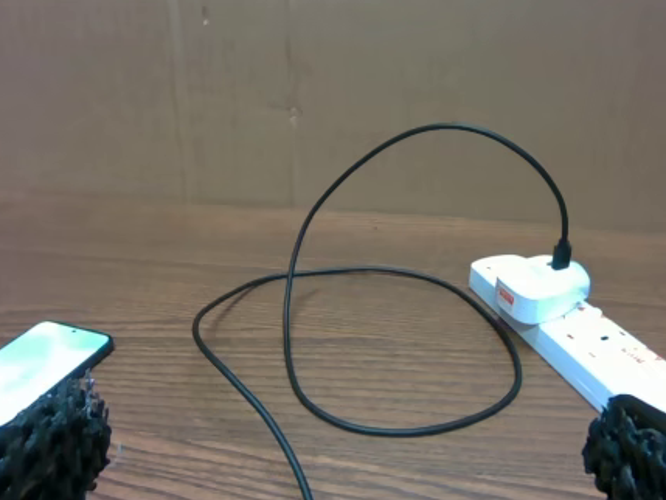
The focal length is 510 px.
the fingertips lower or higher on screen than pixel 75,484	higher
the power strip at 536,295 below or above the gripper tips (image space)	above
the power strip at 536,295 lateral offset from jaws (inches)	right by 5.1
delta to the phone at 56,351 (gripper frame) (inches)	left by 9.1, down by 6.5, forward by 9.2
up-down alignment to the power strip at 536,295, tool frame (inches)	down by 5.0
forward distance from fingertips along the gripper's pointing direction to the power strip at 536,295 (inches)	9.9
